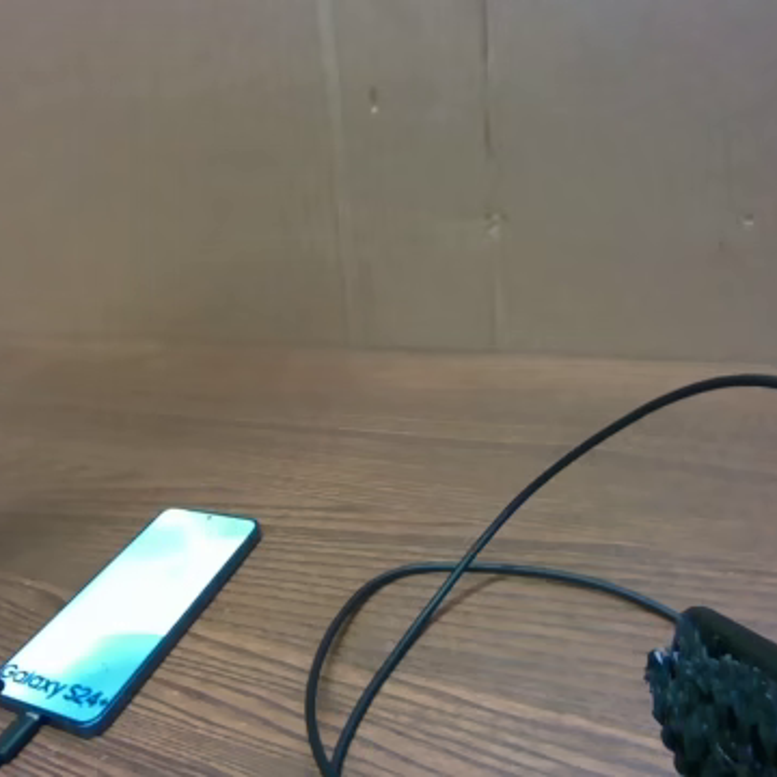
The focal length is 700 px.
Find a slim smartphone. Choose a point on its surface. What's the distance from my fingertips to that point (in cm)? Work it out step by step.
Where the fingertips would meet: pixel (331, 642), depth ≈ 9.5 cm
Slim smartphone: pixel (76, 672), depth ≈ 34.2 cm
Ahead = object depth − fingertip depth = 34.2 − 9.5 = 24.7 cm
Right of the fingertips ≈ -12.6 cm
Down from the fingertips ≈ 10.6 cm
Distance = √(ahead² + right² + down²) = √(24.7² + (-12.6)² + 10.6²) = 29.7 cm
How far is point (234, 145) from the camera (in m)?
0.68
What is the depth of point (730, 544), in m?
0.37
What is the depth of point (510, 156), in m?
0.57
